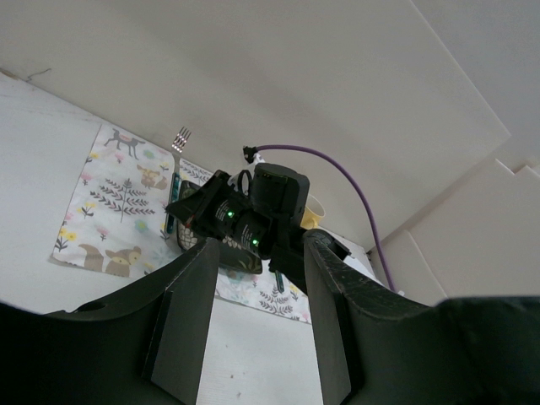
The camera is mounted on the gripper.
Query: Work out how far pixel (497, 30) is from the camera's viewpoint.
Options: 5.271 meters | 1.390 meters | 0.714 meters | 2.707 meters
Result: 0.714 meters
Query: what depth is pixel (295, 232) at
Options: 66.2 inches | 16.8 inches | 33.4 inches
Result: 16.8 inches
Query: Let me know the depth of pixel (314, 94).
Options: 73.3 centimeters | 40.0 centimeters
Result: 73.3 centimeters
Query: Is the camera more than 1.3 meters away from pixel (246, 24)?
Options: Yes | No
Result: No
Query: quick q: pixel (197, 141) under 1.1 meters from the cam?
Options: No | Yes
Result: Yes
